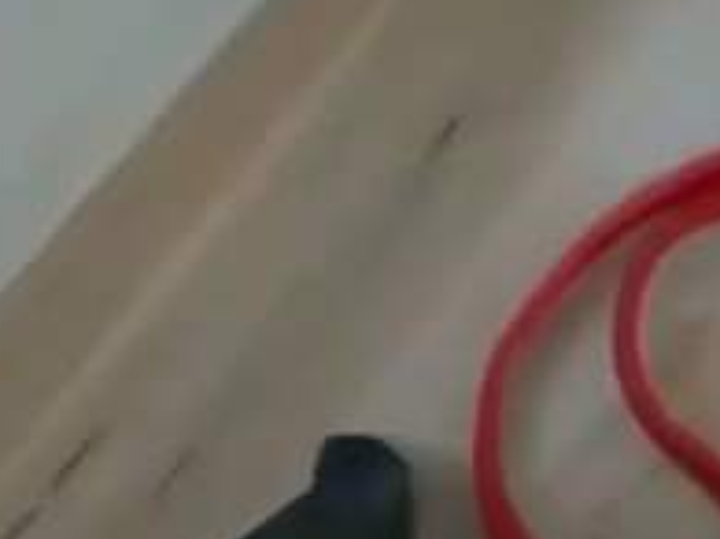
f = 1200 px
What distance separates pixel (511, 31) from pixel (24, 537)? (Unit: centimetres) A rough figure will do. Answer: ~6 cm
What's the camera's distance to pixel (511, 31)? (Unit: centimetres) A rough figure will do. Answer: ~10 cm
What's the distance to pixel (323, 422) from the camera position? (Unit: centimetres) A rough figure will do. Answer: ~10 cm
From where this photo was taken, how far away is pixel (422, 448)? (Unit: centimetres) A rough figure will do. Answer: ~10 cm
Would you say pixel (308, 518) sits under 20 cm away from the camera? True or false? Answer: true
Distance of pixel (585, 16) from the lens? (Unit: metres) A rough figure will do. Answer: ~0.10 m
